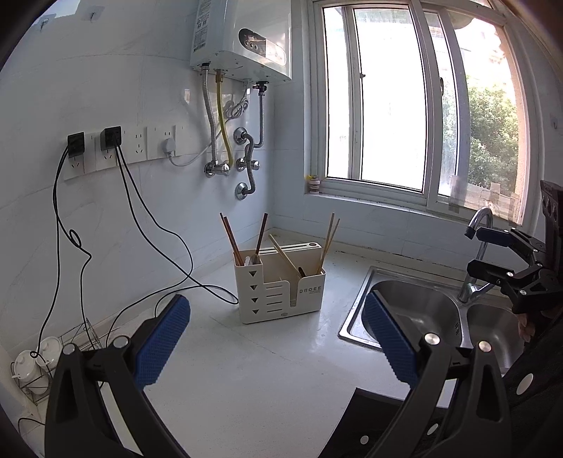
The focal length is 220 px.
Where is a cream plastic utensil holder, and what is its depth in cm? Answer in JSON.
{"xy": [270, 290], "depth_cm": 47.7}
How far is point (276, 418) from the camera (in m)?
0.274
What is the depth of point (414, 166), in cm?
72.6
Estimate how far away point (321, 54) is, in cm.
68.5
